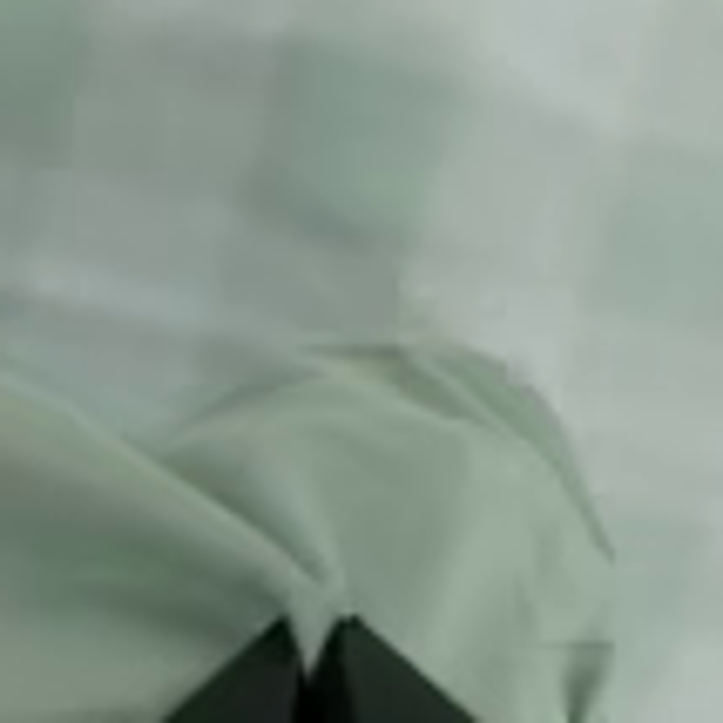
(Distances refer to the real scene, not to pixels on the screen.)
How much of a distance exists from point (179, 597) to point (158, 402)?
4.3 cm

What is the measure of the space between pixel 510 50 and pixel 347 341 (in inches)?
2.93

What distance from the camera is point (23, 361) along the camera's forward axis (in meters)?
0.334

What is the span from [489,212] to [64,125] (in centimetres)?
9.6

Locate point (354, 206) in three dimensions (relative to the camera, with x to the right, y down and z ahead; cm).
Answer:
(-0.2, -3.4, 34.3)

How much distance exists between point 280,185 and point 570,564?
106 mm

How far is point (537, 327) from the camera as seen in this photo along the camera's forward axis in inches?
13.74

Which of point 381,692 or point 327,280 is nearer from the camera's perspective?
point 381,692

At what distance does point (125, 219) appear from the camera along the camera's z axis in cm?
33.6

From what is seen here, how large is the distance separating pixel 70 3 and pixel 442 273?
0.330ft

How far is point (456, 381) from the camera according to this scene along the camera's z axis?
34.6cm

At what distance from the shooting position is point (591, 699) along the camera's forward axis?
1.143 ft

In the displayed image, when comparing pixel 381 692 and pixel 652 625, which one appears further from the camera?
pixel 652 625

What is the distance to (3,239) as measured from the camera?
333 millimetres

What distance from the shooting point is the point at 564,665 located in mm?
347

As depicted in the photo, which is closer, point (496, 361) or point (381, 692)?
point (381, 692)

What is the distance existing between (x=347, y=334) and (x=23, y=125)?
0.276 feet

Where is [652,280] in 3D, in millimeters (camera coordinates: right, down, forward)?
(65, -18, 352)

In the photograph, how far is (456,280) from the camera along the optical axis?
34.7cm

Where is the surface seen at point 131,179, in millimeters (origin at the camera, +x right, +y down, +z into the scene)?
(-50, -40, 336)

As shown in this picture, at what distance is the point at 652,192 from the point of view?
1.154ft
